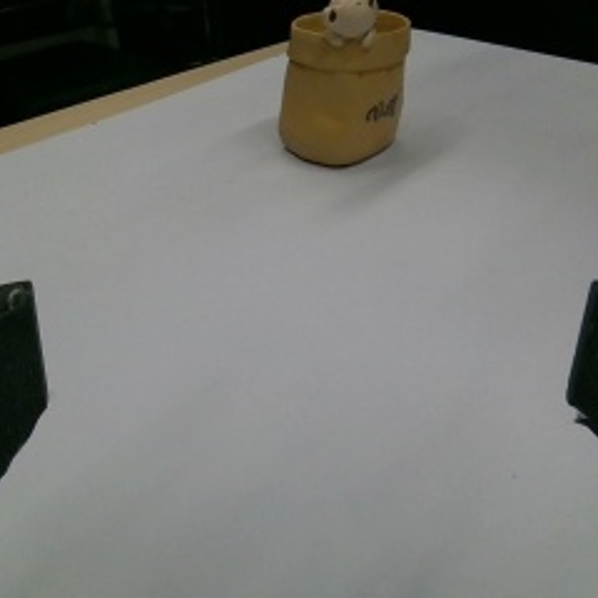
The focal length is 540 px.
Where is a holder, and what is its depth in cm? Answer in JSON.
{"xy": [342, 88], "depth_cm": 31.8}
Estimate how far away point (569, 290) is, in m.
0.252
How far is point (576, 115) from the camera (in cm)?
40.8
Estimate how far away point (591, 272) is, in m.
0.262
